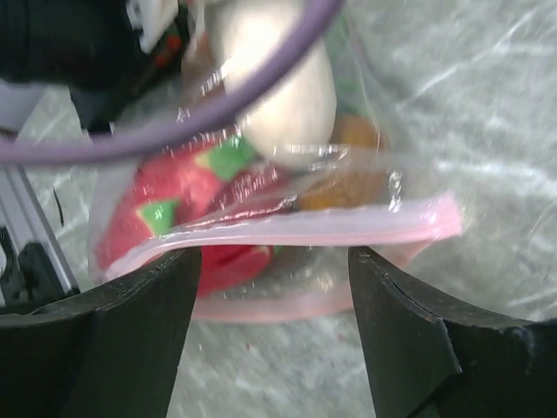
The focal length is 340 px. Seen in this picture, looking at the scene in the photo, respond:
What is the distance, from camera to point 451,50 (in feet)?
0.679

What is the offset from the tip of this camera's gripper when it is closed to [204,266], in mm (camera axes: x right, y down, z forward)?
(-35, 12, 24)

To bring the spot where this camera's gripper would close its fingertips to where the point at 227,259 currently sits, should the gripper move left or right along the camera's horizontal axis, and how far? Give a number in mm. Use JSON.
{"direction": "left", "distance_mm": 24}

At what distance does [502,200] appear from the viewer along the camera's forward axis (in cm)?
18.2

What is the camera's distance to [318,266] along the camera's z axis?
220 millimetres

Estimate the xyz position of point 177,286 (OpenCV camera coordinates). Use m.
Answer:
(-0.038, 0.028, 0.119)

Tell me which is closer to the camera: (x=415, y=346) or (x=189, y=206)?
(x=415, y=346)

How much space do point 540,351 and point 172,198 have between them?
0.152m

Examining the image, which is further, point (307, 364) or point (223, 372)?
point (223, 372)

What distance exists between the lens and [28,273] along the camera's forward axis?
351 millimetres

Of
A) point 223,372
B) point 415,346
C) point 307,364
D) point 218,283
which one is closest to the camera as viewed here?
point 415,346

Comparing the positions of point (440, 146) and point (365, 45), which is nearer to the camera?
point (440, 146)

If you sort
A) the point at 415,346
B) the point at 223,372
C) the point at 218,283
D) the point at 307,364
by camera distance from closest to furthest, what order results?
the point at 415,346, the point at 218,283, the point at 307,364, the point at 223,372

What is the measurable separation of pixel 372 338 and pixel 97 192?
31.7cm

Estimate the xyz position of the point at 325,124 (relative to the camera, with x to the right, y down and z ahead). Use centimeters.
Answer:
(1.8, -3.8, 15.8)

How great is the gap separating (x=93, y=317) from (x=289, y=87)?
0.117 m

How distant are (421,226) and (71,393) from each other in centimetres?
11.4

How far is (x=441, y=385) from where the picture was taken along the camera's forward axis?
6.3 cm

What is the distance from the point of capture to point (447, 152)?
19.8 cm

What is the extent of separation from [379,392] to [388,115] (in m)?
0.168

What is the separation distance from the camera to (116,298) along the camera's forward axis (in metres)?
0.085

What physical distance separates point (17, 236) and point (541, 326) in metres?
0.482

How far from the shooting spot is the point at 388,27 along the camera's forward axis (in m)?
0.228

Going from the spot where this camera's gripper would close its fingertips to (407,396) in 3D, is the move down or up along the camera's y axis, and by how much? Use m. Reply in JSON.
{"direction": "down", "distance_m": 0.025}

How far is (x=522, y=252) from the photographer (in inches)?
6.85

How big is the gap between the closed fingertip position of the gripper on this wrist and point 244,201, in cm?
2.9

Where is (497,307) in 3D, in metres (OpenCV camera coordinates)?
(0.109, 0.052, 0.175)
